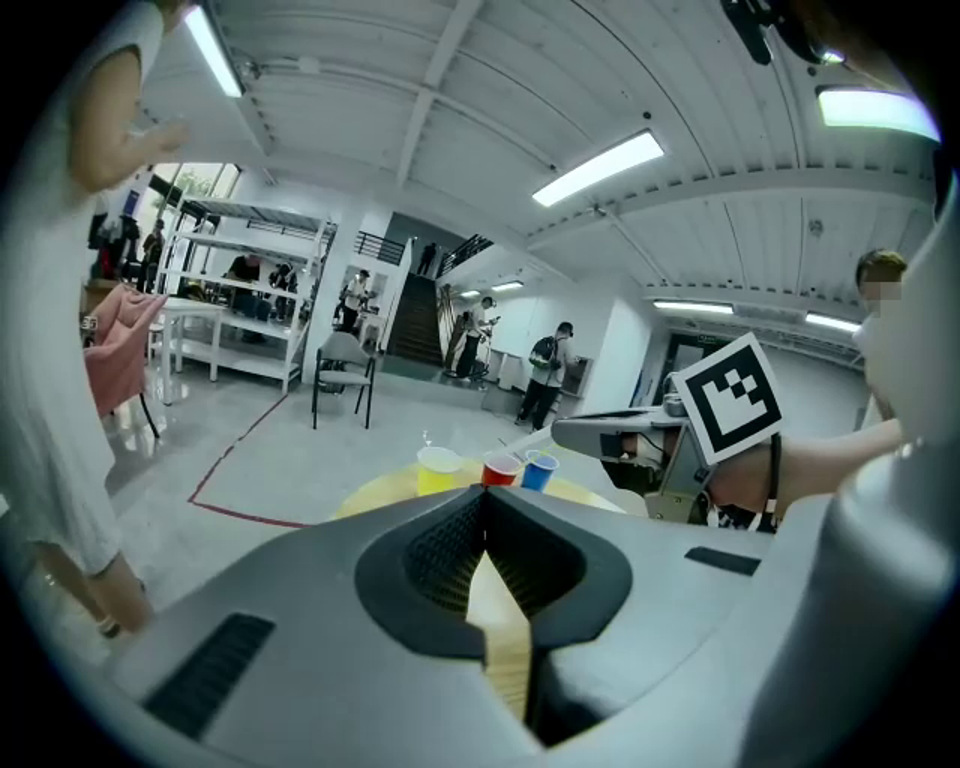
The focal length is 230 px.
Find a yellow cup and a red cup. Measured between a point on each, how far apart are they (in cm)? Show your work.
Yellow cup: pixel (438, 468), depth ≈ 33.5 cm
Red cup: pixel (501, 468), depth ≈ 38.7 cm
Gap across the image ≈ 10.4 cm
Depth gap = 38.7 - 33.5 = 5.2 cm
Total distance = √(gap across the image² + depth gap²) = √(10.4² + 5.2²) = 11.6 cm
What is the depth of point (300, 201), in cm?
428.0
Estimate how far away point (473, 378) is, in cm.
456.3
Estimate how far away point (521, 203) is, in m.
2.496
